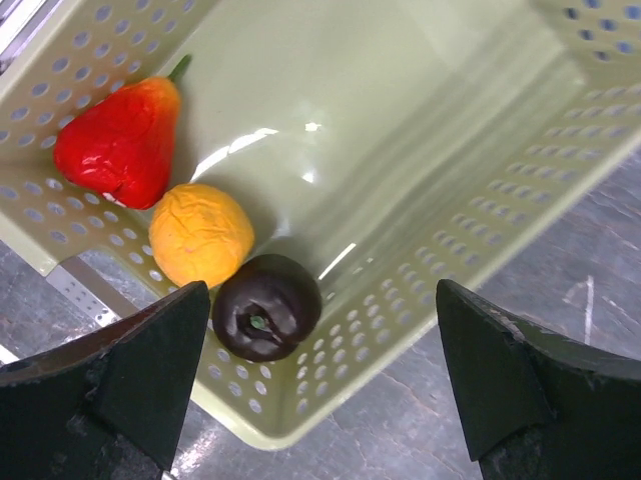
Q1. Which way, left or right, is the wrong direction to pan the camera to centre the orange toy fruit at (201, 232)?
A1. right

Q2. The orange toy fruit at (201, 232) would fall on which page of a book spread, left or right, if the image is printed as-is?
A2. left

